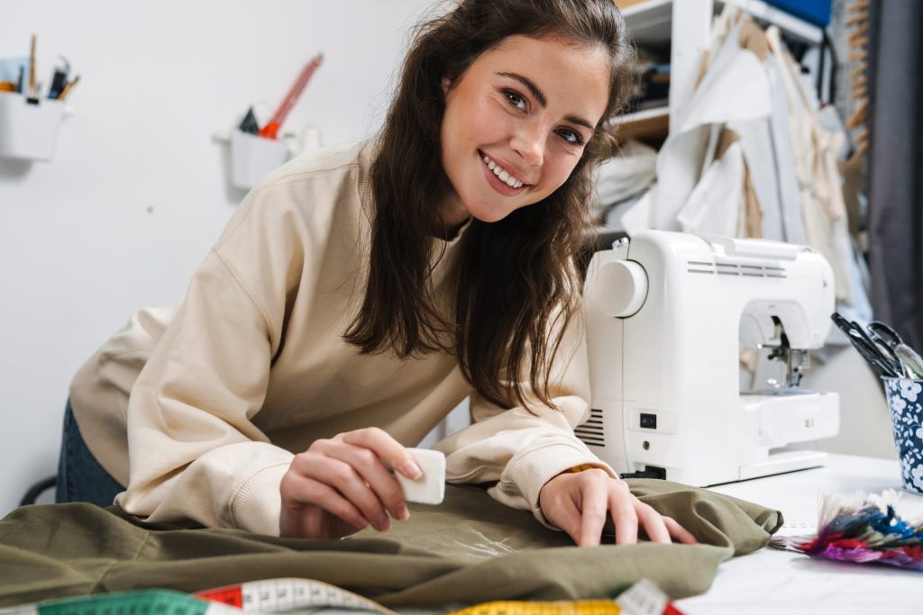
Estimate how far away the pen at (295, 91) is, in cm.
197.9
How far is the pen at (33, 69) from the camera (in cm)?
150.7
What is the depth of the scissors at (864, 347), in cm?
107.8
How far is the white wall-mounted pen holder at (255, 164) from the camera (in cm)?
188.9
